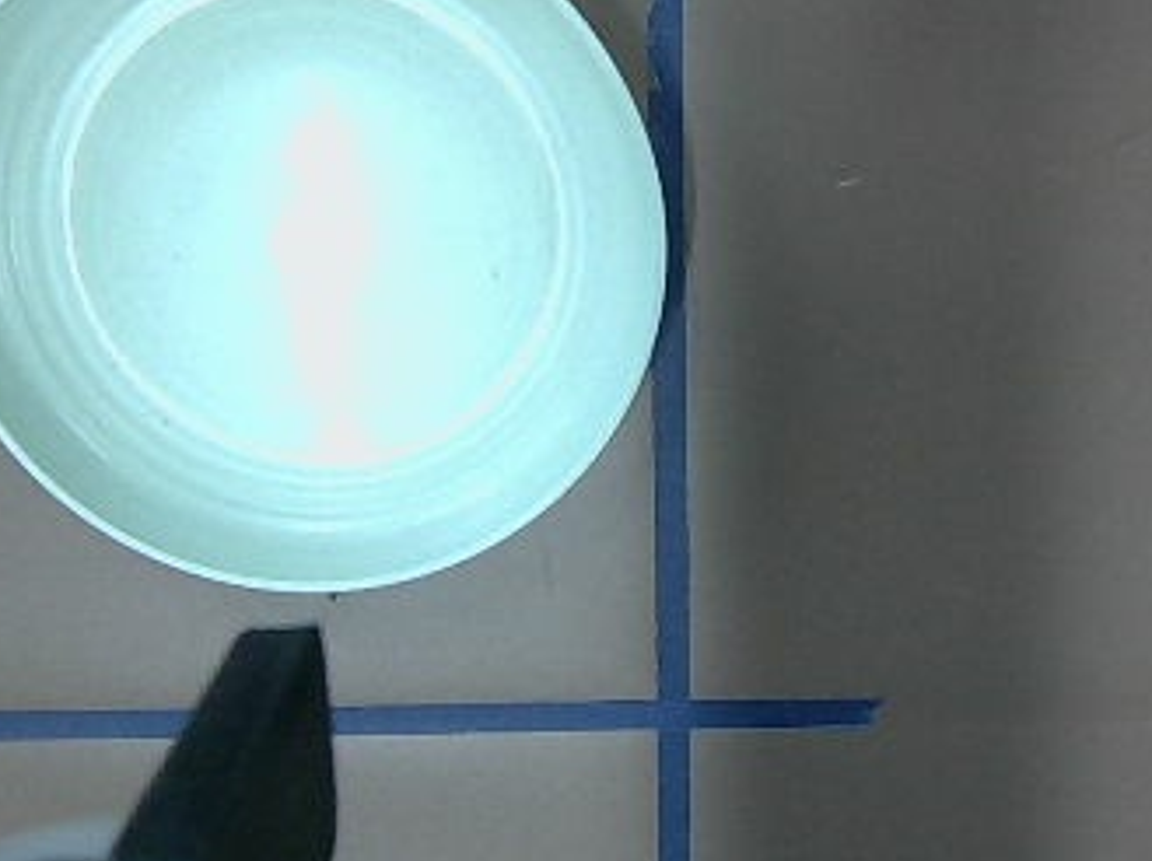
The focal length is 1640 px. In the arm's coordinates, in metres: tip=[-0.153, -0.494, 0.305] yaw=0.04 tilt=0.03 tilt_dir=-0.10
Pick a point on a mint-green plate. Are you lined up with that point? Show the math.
Mint-green plate: pixel (295, 211)
Where the gripper would land: (738, 178)
Gap right in the image: about -0.122 m
Gap up in the image: about -0.006 m
Image right, in the arm's axes = (cos(yaw), sin(yaw)) = (cos(0.04), sin(0.04)) = (0.999, 0.040)
Image up, in the arm's axes = (-sin(yaw), cos(yaw)) = (-0.040, 0.999)
Move = gap right * image right + gap up * image up = -0.122 * (0.999, 0.040) + (-0.006) * (-0.040, 0.999) = (-0.122, -0.011) m
Goal = tip + move = (-0.153, -0.494) + (-0.122, -0.011) = (-0.275, -0.505) m
Length of the move = sqrt((-0.122)^2 + (-0.011)^2) = 0.122 m
Lined up (within 0.02 m)? 0.122 >= 0.02, so no
